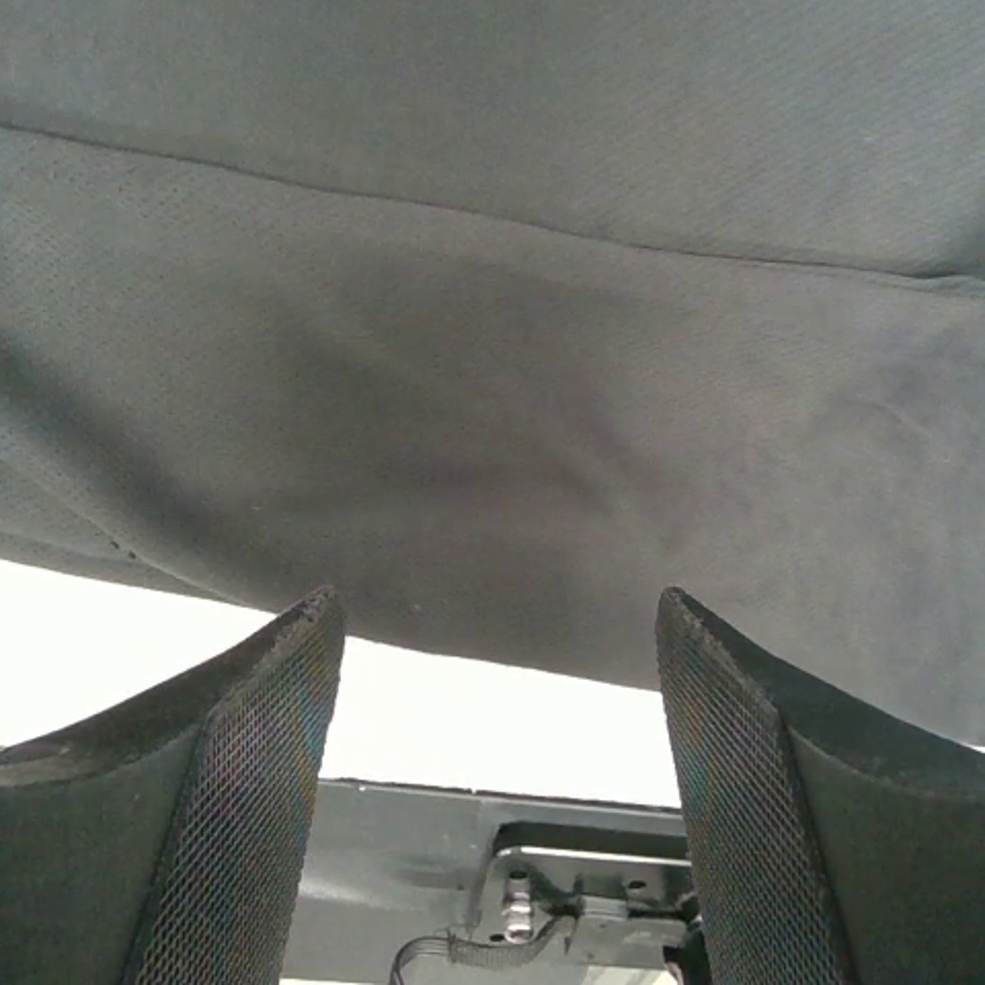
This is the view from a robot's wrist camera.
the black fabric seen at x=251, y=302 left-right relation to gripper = left
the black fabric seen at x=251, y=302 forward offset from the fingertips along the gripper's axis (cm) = 4.9
